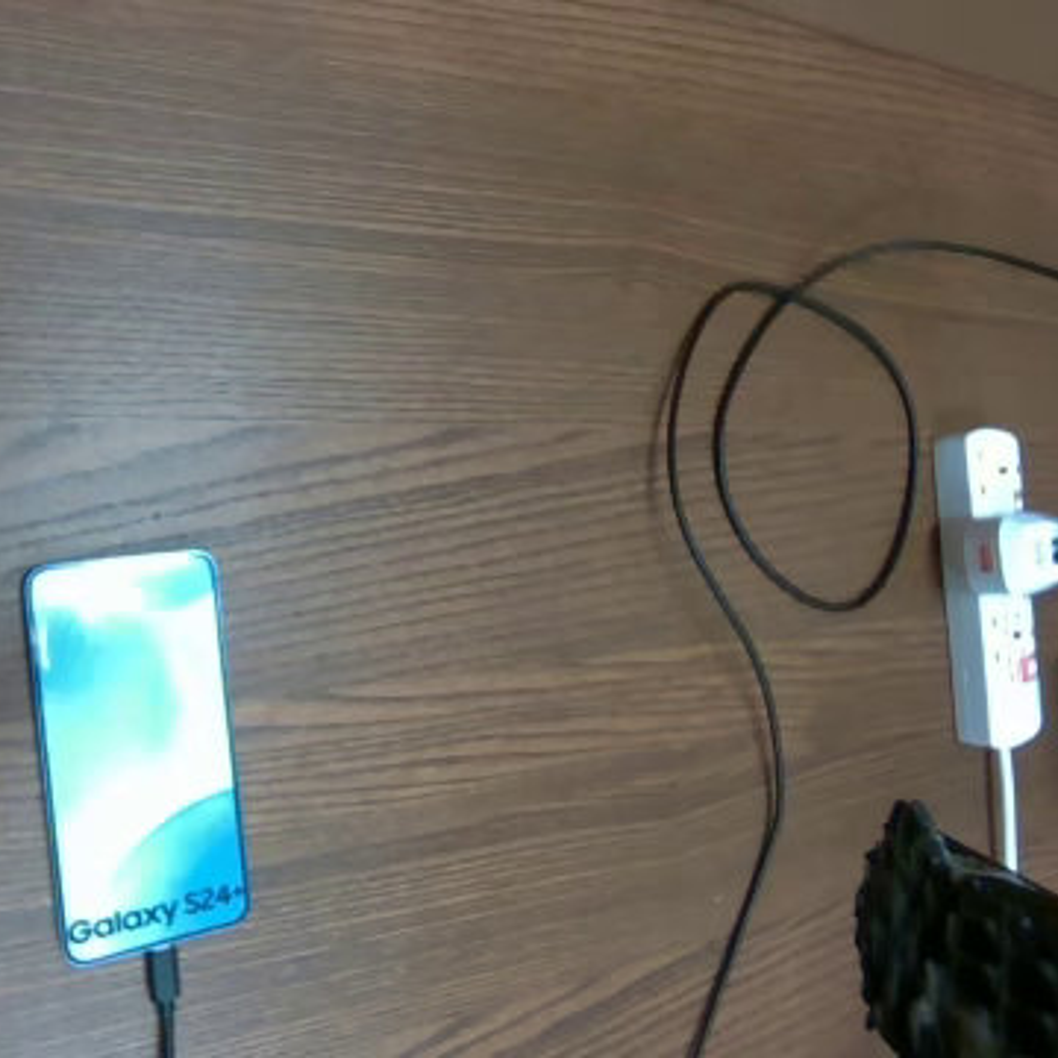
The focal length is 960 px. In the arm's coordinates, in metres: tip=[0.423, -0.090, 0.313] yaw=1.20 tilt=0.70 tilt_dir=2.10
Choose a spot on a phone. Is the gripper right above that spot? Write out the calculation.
Phone: at (119, 612)
Where the gripper would land: (46, 666)
Error right in the image ≈ 0.026 m
Error up in the image ≈ 0.022 m
Image right, in the arm's axes = (cos(yaw), sin(yaw)) = (cos(1.20), sin(1.20)) = (0.362, 0.932)
Image up, in the arm's axes = (-sin(yaw), cos(yaw)) = (-0.932, 0.362)
Move = error right × image right + error up × image up = 0.026 × (0.362, 0.932) + 0.022 × (-0.932, 0.362) = (-0.011, 0.032) m
New position = tip + move = (0.423, -0.090) + (-0.011, 0.032) = (0.412, -0.058) m
Length of the move = √((-0.011)² + 0.032²) = 0.034 m
Lined up (within 0.02 m)? 0.034 ≥ 0.02, so no
